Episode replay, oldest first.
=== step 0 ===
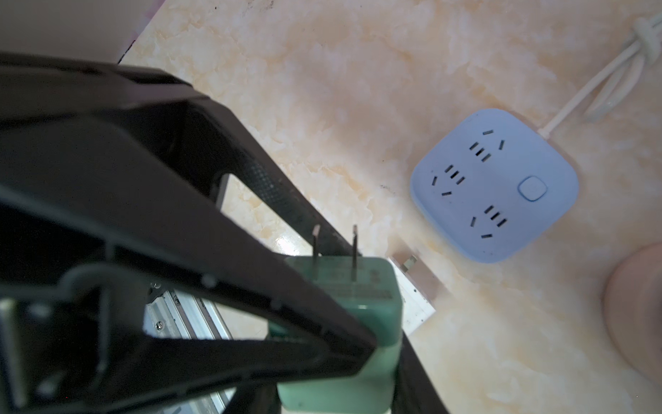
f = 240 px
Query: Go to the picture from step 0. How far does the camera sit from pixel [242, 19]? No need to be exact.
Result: 32 centimetres
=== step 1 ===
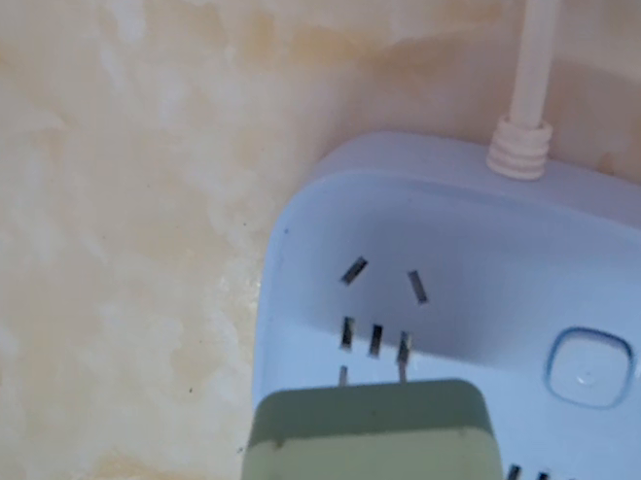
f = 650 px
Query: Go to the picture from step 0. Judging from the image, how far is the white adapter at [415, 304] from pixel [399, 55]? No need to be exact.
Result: 23 centimetres
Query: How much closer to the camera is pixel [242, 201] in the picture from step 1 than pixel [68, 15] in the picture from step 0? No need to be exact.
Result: 21 centimetres
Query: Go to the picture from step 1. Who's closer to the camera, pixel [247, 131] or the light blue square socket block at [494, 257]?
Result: the light blue square socket block at [494, 257]
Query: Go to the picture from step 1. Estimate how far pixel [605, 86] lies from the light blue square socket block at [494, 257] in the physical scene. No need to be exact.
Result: 4 centimetres
